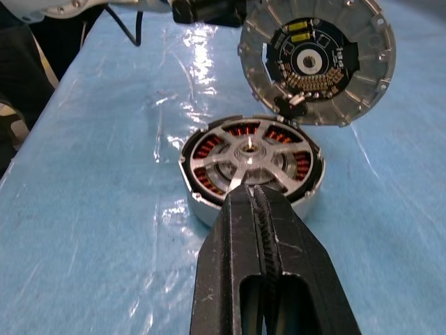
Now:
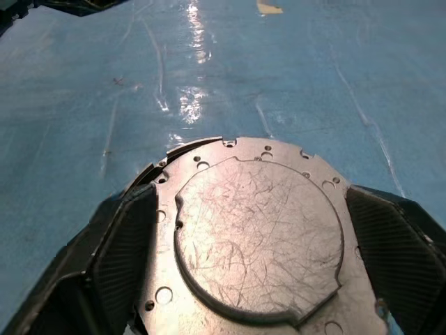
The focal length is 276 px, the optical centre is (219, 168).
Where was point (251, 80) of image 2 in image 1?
hidden
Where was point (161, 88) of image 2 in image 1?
[192, 96]
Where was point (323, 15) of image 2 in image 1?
hidden
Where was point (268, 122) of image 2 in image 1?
hidden
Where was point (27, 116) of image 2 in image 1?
[99, 116]
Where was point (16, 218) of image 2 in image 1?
[105, 173]
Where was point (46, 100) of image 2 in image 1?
[110, 106]
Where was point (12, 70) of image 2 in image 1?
[81, 88]
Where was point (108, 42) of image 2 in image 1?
[149, 68]
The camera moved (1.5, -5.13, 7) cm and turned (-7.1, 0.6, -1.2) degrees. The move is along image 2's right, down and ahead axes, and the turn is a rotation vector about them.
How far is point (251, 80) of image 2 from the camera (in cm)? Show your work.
Match in image 1: hidden, so can't triangulate
Depth ~ 21.2 cm
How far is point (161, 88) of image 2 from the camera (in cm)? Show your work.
Match in image 1: (192, 96)
Lens distortion: small
With the camera's turn undone = (192, 96) rotated by (7.1, -0.6, 1.2) degrees = (190, 57)
Shift in y = 57 - 88 = -31 px
Pixels from centre = 57 - 168 = -111 px
Depth = (focal length * move down - pixels from centre * move ahead) / shift = (276 * (-5.13) - (-111) * 7) / (-31) = (-1415.88 - (-777)) / (-31) = -638.88 / (-31) = 20.6 cm
